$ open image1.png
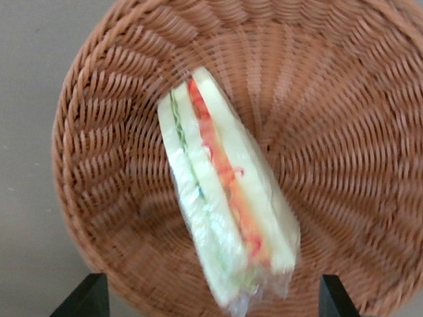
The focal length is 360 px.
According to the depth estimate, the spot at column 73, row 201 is 26.6 cm from the camera.
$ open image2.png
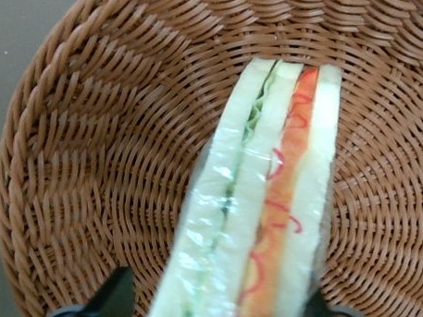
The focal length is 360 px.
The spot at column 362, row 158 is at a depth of 19.8 cm.
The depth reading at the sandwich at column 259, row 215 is 13.3 cm.
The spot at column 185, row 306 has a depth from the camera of 12.0 cm.
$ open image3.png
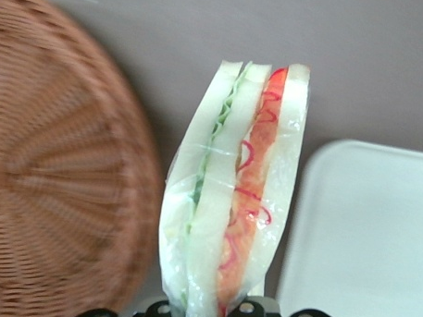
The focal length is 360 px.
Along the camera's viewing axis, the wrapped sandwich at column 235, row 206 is 13.3 cm out.
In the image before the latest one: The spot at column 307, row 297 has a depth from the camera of 12.2 cm.
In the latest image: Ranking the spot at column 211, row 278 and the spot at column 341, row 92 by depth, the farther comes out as the spot at column 341, row 92.
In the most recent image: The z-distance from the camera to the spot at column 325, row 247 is 29.8 cm.
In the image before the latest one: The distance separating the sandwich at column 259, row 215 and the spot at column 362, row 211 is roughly 10.0 cm.
